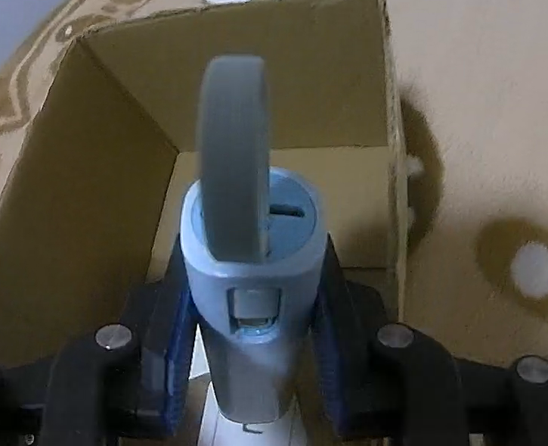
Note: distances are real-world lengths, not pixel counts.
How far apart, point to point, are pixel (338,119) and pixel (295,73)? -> 1.5 in.
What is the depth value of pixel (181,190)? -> 10.3 in.
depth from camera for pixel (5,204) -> 6.2 in.
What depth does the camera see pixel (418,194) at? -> 9.0 in.
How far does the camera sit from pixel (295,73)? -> 7.7 in.
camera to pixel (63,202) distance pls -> 7.3 in.
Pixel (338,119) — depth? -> 8.7 in.
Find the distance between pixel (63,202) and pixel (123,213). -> 1.7 in.
